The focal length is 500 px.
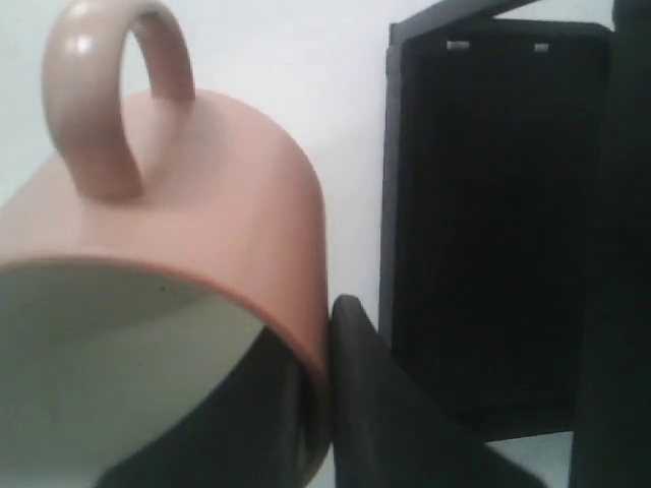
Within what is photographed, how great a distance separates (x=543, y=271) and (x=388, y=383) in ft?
0.798

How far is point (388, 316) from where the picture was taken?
0.934ft

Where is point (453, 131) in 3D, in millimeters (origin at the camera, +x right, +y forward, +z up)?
(70, 273, 50)

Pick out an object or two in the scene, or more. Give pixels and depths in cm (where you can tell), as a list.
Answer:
- mug [184, 225]
- rack [498, 225]: 28.6 cm

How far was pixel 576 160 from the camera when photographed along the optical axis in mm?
289

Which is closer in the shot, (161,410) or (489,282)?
(161,410)

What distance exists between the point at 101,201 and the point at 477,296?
0.246 meters

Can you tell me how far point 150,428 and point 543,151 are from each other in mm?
245

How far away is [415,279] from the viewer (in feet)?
0.924

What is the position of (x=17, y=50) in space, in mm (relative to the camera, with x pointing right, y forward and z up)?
(-148, 245, 84)

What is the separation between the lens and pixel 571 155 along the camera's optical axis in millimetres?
288

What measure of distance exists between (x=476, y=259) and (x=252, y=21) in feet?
0.585

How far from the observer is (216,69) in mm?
262

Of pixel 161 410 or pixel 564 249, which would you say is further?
pixel 564 249

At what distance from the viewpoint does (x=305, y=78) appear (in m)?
0.270

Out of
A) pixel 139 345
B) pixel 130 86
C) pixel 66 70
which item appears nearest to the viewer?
pixel 66 70

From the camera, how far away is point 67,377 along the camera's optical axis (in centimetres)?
12.8

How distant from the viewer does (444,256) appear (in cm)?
28.3
